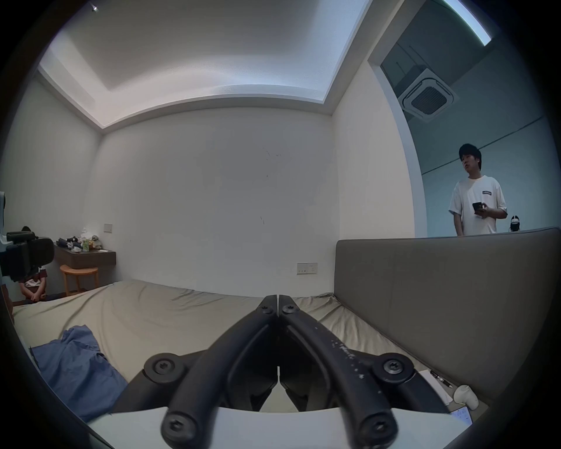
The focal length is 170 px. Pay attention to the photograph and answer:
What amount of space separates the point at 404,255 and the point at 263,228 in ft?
3.444

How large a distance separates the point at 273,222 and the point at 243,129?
3.218ft

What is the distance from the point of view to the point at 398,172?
2.314 ft

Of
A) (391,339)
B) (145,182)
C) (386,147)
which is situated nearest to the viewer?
(391,339)

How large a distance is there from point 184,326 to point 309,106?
7.012ft

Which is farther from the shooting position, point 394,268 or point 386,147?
point 386,147

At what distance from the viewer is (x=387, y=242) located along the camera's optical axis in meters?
0.719

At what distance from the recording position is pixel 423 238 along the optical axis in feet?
1.650

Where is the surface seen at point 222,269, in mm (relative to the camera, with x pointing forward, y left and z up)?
(1314, 491, -379)

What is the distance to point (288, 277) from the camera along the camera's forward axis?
4.463 feet

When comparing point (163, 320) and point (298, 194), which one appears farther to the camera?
point (298, 194)

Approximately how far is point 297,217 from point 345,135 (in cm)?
87.1

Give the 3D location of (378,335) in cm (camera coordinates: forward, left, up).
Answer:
(63.7, -50.9, -57.1)

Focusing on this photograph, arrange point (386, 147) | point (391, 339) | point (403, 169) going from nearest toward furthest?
point (391, 339), point (403, 169), point (386, 147)

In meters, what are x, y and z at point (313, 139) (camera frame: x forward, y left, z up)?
(1.507, -0.329, 0.862)

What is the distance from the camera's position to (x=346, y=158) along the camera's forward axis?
131.9 cm

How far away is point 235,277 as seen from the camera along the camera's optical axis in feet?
4.325

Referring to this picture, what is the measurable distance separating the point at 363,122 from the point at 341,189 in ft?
2.061

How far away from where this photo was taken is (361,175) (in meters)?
1.078

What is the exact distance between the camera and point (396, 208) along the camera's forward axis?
2.432 feet

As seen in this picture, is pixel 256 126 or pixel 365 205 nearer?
pixel 365 205

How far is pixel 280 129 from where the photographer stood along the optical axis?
1.486 metres

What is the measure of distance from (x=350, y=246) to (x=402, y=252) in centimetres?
52.3
